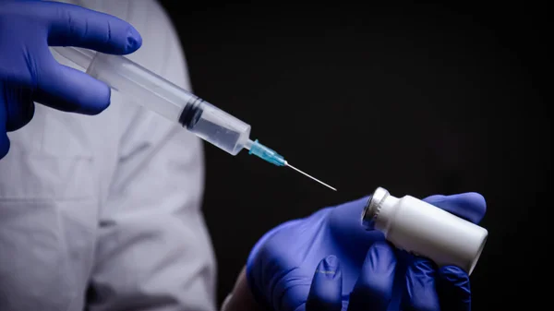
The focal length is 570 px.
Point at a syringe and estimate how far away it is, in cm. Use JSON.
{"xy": [171, 102], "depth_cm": 27.9}
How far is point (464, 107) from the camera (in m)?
0.37
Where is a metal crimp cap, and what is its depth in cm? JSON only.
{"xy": [373, 208], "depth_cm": 25.1}
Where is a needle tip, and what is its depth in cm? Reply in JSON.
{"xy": [309, 176], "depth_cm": 27.4}
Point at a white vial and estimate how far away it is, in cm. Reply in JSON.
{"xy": [425, 230], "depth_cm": 24.4}
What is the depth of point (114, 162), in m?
0.34
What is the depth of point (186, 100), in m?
0.28
